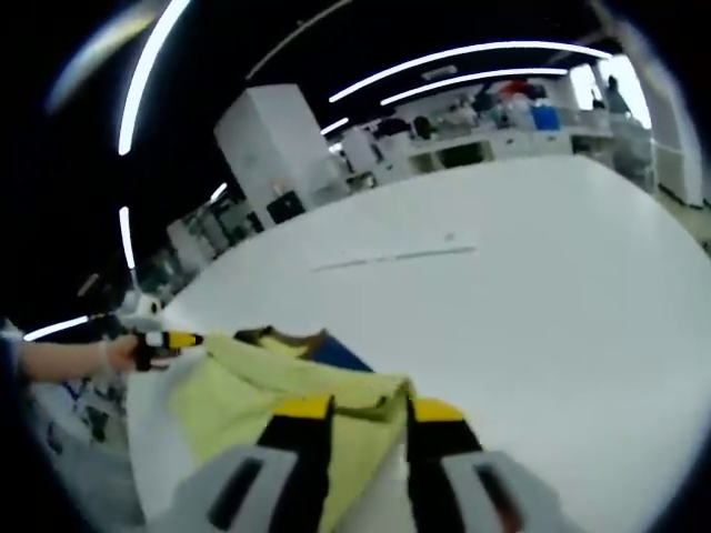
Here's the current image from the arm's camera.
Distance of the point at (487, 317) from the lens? around 19 centimetres
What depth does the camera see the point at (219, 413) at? around 21 centimetres
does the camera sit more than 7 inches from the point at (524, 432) nope
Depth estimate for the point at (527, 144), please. around 135 centimetres
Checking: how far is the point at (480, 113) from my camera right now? around 376 centimetres
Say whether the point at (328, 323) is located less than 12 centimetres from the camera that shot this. nope
